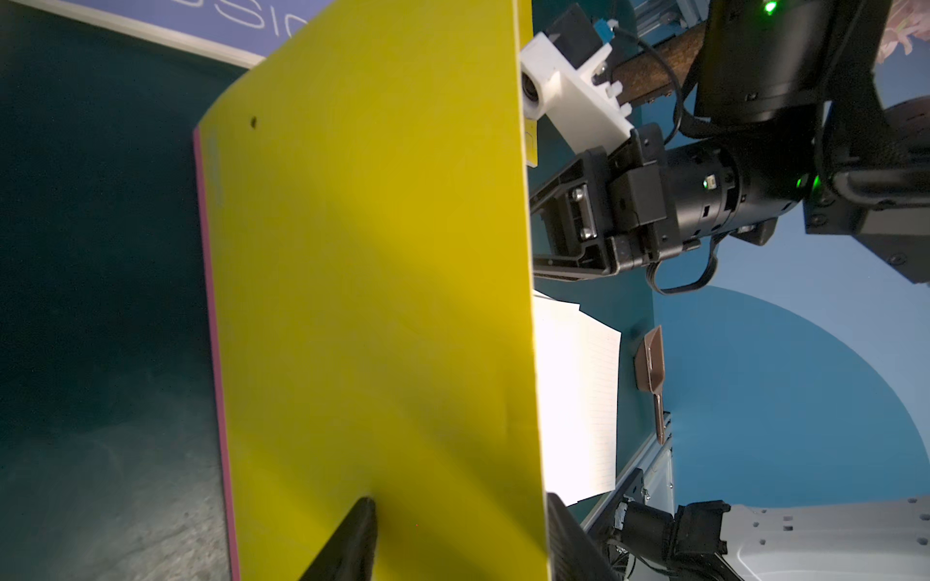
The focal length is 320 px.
Query: please estimate depth for the upright yellow cover at (x=363, y=276)
In mm, please. No need to be exact.
Result: 86 mm
Query: Which way should the end effector shift to line up with the upright yellow cover at (x=363, y=276), left or right?
Result: left
Query: Based on the wrist camera, what up or down move of the end effector aligns it with the upright yellow cover at (x=363, y=276) in mm? No need to be exact.
Result: up by 56 mm
